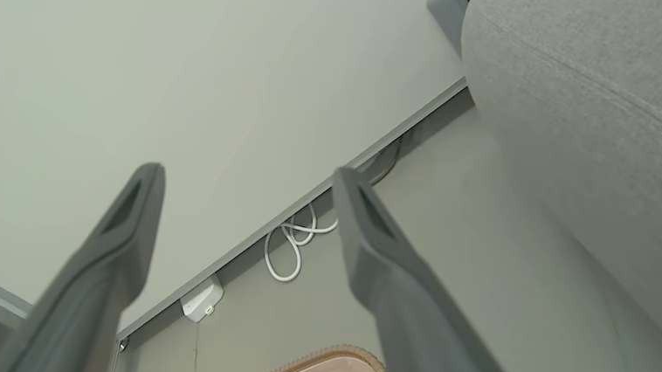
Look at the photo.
Q1. What distance separates the spot at pixel 183,169 from the camera, in centimetres? Use a full sentence.
A1. The camera depth at the spot at pixel 183,169 is 72.1 cm.

Q2. Tell me the distance from the viewpoint to the spot at pixel 471,203. Report lengths in centimetres. Use a full sentence.
A2. In camera coordinates, the spot at pixel 471,203 has a depth of 70.9 cm.

Q3. I'm trying to figure out if the spot at pixel 425,276 or the spot at pixel 348,10 is closer to the camera. Which? Use a full sentence.
A3. Looking at the spot at pixel 425,276 and the spot at pixel 348,10, what sits nearer the lens is the spot at pixel 425,276.

Q4. Any idea how far the spot at pixel 224,21 is from the spot at pixel 142,219, in centimetres? Use a full sentence.
A4. Measured in 3D, the distance from the spot at pixel 224,21 to the spot at pixel 142,219 is 58.6 cm.

Q5. camera to the spot at pixel 558,37 distance pls
Report lengths in centimetres. Use a full sentence.
A5. Measured from the camera, the spot at pixel 558,37 is 30.6 cm away.

Q6. Depth-wise, how much farther is the spot at pixel 224,21 than the spot at pixel 142,219, in centimetres? Use a full sentence.
A6. The additional distance from the camera to the spot at pixel 224,21, beyond the spot at pixel 142,219, is 51.7 cm.

